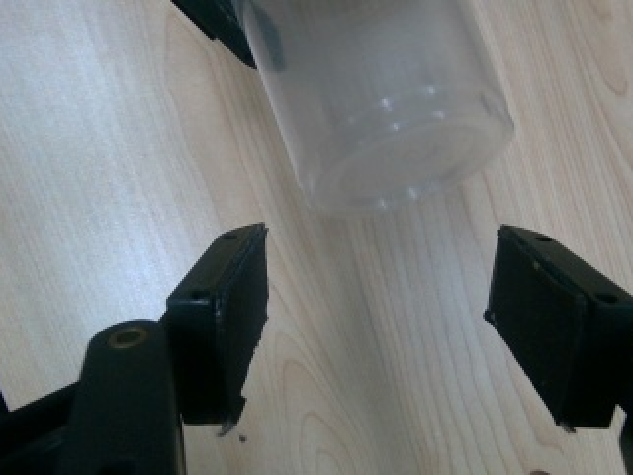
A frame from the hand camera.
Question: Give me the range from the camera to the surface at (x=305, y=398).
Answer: 22.1 cm

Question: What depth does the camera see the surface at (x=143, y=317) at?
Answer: 20.8 cm

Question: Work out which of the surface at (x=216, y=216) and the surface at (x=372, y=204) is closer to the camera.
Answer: the surface at (x=372, y=204)

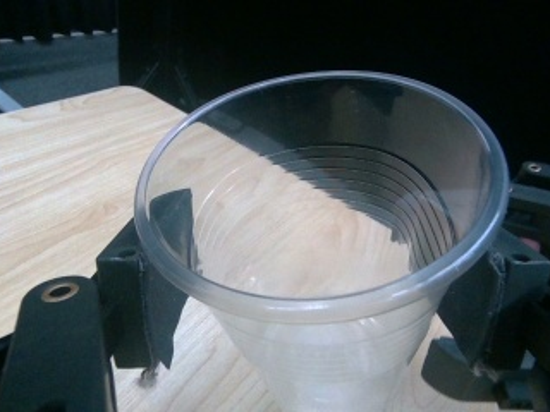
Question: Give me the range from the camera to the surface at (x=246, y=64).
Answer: 118.5 cm

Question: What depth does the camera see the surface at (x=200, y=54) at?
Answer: 132.9 cm

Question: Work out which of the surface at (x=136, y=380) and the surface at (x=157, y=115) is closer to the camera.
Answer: the surface at (x=136, y=380)

